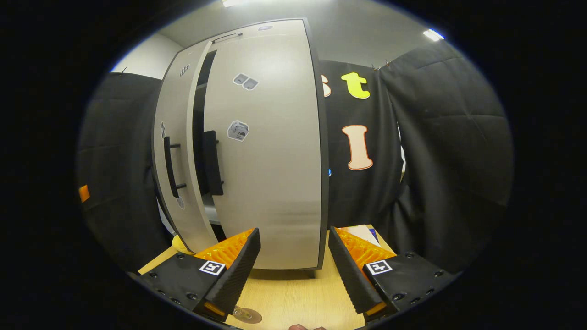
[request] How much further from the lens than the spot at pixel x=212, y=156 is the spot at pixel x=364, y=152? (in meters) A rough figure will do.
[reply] 0.60
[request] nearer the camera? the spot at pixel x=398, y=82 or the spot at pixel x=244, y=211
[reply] spot at pixel x=244, y=211
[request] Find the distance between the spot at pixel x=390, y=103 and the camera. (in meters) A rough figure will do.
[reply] 0.77
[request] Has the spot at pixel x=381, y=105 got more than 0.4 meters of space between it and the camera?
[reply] Yes
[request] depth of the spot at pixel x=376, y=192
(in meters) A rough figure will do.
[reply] 0.85
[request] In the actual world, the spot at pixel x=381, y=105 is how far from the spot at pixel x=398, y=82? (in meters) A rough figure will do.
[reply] 0.25
